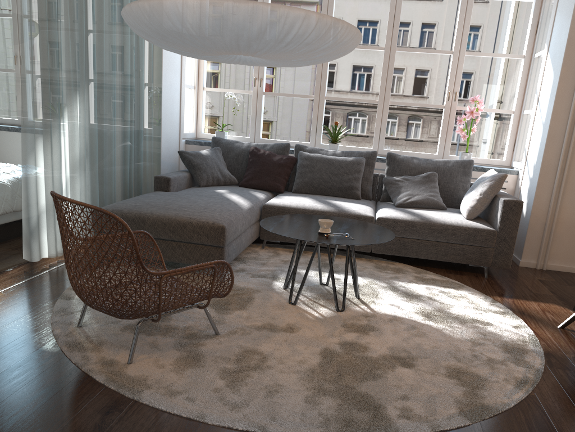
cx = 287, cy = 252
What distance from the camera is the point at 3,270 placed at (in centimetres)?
292

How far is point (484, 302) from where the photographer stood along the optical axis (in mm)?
3394

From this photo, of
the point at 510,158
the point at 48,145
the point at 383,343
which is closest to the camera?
the point at 383,343

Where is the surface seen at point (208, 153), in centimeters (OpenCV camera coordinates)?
(-77, -97, 483)

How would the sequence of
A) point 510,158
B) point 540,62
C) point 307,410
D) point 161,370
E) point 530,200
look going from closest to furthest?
point 307,410
point 161,370
point 530,200
point 510,158
point 540,62

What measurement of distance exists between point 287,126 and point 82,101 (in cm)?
5894

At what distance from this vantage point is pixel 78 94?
11.2 ft

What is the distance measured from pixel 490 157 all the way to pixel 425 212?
2021 inches

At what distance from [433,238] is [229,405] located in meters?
2.60

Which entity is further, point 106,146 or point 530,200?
point 530,200

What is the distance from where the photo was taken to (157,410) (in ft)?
6.19

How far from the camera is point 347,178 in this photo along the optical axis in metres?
4.68

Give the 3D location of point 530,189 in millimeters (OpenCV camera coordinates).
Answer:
(2185, -570, 4457)

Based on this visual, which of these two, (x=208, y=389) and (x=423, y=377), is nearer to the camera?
(x=208, y=389)

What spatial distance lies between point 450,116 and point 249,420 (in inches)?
170

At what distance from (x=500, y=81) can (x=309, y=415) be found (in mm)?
27021

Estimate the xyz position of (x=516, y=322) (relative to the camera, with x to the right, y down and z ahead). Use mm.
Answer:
(1417, 427, 3068)

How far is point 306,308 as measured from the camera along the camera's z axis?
3008 millimetres

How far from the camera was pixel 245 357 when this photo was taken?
235cm

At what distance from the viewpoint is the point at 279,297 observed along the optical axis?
3.17 m

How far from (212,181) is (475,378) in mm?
3125

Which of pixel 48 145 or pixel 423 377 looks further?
pixel 48 145

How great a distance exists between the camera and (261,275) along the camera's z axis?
3580mm
